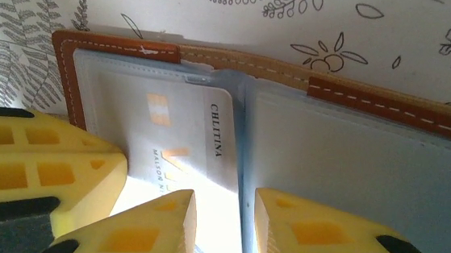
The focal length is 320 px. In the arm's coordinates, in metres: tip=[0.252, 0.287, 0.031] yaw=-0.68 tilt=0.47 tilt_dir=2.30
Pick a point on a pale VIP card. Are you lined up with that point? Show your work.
Pale VIP card: pixel (172, 126)
Going straight down, the gripper lands at: (235, 187)
Error right in the picture ≈ -0.022 m
Error up in the picture ≈ 0.017 m
Picture right, in the arm's axes = (cos(yaw), sin(yaw)) = (cos(-0.68), sin(-0.68)) = (0.778, -0.629)
Picture up, in the arm's axes = (-sin(yaw), cos(yaw)) = (0.629, 0.778)
Move = error right × picture right + error up × picture up = -0.022 × (0.778, -0.629) + 0.017 × (0.629, 0.778) = (-0.006, 0.027) m
New position = tip + move = (0.252, 0.287) + (-0.006, 0.027) = (0.246, 0.314) m
Distance to move = √((-0.006)² + 0.027²) = 0.028 m
Lined up (within 0.02 m)? 0.028 ≥ 0.02, so no
